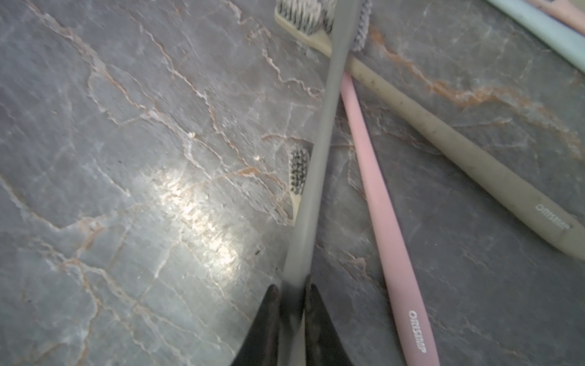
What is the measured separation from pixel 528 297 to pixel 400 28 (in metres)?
0.140

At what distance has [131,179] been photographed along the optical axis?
0.107m

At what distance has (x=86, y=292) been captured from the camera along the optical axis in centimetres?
10.8

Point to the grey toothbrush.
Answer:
(317, 154)

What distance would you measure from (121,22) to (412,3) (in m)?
0.146

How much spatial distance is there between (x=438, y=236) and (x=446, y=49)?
0.087m

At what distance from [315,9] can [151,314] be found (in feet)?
0.494

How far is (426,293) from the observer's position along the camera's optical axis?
111 millimetres

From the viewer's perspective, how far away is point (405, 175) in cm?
10.9

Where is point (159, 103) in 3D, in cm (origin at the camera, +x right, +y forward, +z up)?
(-6.6, 10.7, 3.7)

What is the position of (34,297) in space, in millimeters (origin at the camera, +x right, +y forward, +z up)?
(-127, 108, -52)

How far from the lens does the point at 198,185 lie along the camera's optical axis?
0.108 metres

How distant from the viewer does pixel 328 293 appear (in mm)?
110

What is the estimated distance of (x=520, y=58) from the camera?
0.357 feet

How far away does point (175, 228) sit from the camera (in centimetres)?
10.8
